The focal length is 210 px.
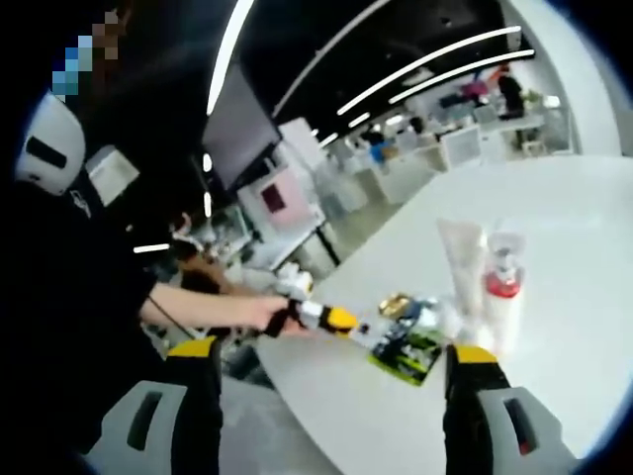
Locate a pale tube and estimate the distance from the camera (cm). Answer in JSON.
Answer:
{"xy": [462, 265], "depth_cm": 19.1}

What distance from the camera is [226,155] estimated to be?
0.77 m

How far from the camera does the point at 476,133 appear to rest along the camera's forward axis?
1.25m

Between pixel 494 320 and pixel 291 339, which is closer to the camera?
pixel 494 320

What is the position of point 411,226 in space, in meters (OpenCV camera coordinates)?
(0.273, -0.071, 0.655)

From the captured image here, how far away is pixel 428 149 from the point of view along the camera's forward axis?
209.8 centimetres

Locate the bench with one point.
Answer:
(574,258)

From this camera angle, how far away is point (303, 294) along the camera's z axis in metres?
0.39

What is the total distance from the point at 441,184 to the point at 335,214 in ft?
11.72

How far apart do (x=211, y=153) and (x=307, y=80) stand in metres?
3.20

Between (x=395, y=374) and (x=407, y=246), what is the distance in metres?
0.38

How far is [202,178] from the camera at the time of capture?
48.98 inches

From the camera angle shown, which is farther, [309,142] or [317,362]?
[309,142]

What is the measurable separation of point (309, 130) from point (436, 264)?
498.5 centimetres

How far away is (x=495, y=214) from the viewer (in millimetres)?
437

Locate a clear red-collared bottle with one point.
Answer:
(502, 287)

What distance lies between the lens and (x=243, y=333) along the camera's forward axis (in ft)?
4.97

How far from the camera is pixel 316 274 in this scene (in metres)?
2.23

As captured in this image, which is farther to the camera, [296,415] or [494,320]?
[296,415]

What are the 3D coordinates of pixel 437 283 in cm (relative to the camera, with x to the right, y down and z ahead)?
(21.6, 7.1, 37.6)
